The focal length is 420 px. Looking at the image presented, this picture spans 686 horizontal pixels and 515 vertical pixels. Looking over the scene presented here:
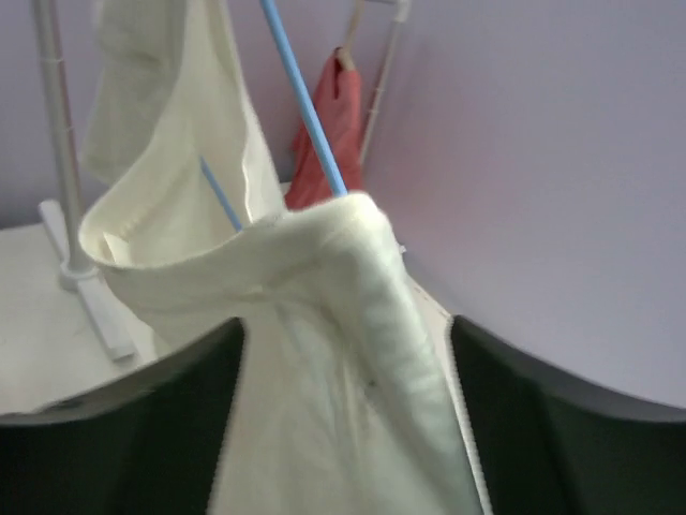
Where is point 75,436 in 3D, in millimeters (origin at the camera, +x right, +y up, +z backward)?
(-38, -24, -57)

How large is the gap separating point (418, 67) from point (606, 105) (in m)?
0.34

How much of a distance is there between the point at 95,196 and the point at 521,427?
2.949 ft

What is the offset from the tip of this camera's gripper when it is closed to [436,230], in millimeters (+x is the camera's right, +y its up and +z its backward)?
(173, 86, -702)

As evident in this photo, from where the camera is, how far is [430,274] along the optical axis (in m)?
0.89

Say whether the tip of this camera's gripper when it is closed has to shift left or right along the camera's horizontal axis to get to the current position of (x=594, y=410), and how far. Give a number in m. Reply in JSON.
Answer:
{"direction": "right", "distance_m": 0.039}

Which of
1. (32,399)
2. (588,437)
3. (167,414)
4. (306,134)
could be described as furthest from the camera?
(306,134)

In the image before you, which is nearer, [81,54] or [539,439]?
[539,439]

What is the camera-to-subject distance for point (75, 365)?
552 millimetres

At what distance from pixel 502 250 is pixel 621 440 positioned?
0.74 m

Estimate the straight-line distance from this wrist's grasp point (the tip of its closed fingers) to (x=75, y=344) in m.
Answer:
0.58

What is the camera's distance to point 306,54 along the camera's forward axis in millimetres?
885

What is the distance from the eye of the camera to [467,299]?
83.4 centimetres

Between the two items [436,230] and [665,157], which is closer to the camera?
[665,157]

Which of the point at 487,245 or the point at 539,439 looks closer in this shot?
the point at 539,439

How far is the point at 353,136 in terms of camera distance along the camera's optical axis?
0.58 metres

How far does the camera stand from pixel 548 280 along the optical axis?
27.55 inches

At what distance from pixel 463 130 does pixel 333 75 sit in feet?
0.83

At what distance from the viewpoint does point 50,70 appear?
45.9 centimetres

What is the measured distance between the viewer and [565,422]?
0.226 feet

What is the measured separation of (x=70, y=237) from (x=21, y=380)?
0.658ft

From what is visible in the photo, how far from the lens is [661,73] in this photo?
52.1 centimetres

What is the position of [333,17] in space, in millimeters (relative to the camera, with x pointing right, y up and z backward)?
(-37, 512, -869)

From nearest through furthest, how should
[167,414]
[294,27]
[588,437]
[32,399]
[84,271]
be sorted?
[588,437]
[167,414]
[32,399]
[84,271]
[294,27]

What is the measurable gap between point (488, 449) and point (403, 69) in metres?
0.83

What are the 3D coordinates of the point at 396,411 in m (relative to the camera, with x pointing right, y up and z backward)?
(0.014, -0.045, -0.129)

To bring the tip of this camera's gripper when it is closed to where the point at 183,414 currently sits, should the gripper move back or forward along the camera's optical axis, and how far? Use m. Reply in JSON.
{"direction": "back", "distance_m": 0.057}
